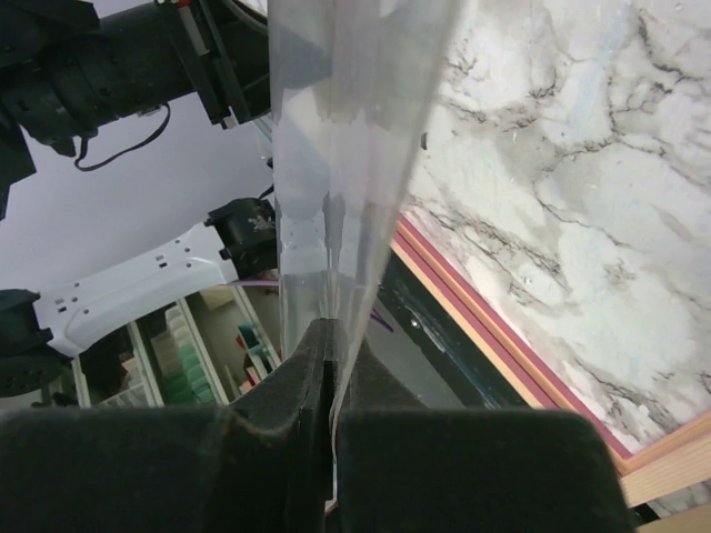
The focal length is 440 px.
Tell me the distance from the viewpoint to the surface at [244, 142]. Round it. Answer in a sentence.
The camera sees the surface at [244, 142] at a depth of 77 cm.
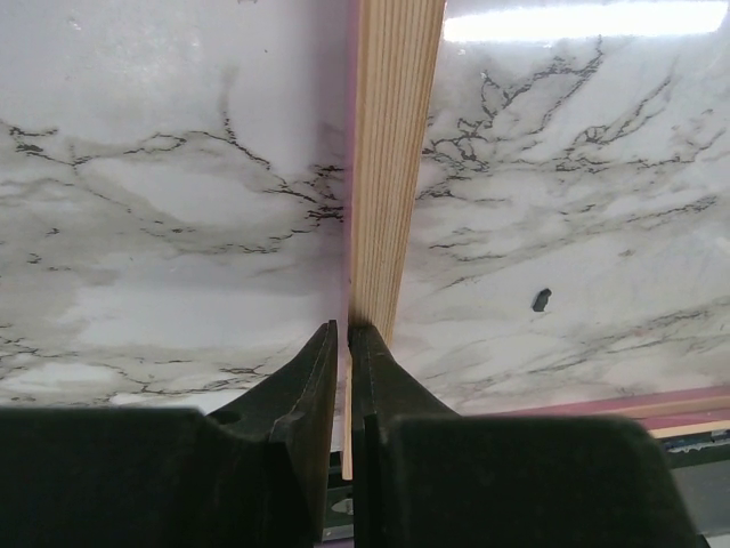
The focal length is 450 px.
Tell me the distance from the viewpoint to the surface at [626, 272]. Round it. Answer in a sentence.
The camera sees the surface at [626, 272] at a depth of 18 cm.
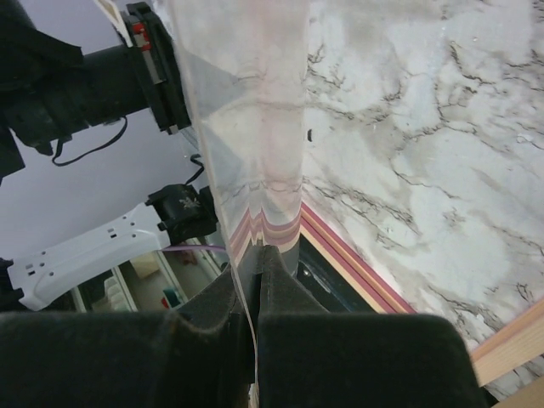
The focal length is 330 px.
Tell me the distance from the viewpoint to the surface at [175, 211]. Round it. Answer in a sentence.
The camera sees the surface at [175, 211] at a depth of 50 cm.
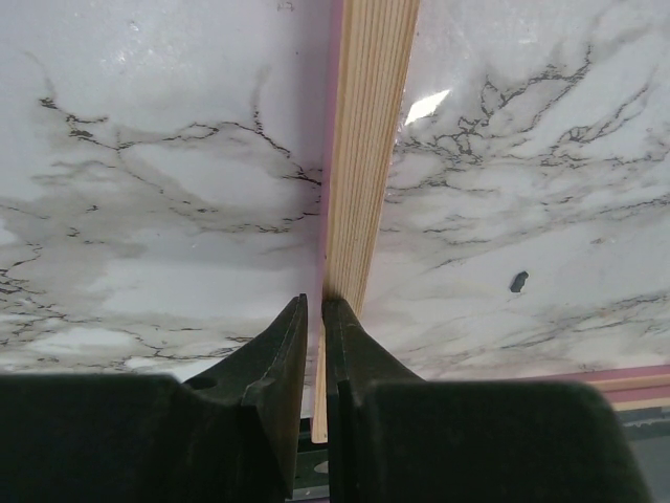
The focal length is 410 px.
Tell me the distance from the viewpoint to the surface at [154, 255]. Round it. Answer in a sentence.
The camera sees the surface at [154, 255] at a depth of 15 cm.
